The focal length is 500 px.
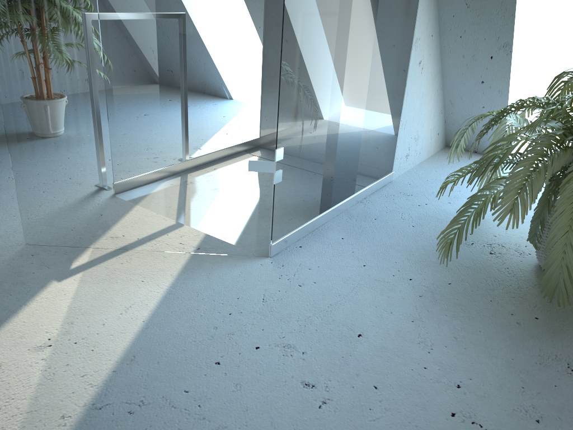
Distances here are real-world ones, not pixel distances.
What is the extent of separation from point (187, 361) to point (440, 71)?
8.27 ft

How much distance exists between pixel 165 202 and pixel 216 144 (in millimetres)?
321

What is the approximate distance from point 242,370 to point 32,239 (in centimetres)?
113

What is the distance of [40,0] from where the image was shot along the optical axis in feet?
5.43

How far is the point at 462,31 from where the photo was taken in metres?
2.86

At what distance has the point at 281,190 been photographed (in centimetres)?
199

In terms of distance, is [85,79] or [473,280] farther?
[473,280]

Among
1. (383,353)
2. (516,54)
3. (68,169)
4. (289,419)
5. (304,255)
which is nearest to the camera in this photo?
(289,419)

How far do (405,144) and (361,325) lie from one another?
1.63m

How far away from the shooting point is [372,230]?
7.72 feet

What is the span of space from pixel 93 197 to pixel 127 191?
140 millimetres

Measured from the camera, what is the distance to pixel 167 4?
1.66m

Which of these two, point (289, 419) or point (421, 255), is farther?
point (421, 255)

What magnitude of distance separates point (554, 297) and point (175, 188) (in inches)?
60.1

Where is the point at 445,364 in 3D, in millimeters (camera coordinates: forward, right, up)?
(1530, 491, -460)

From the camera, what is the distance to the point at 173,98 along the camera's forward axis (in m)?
1.79

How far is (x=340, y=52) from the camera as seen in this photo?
206 cm

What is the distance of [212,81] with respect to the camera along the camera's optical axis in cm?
177

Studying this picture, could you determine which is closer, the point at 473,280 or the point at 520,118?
the point at 473,280

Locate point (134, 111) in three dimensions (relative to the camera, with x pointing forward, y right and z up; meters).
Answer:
(1.81, -0.55, 0.38)

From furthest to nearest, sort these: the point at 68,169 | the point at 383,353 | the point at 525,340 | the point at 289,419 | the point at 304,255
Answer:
1. the point at 304,255
2. the point at 68,169
3. the point at 525,340
4. the point at 383,353
5. the point at 289,419

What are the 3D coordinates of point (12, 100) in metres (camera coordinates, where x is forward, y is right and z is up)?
(1.79, -0.99, 0.41)

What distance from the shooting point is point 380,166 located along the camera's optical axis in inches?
110
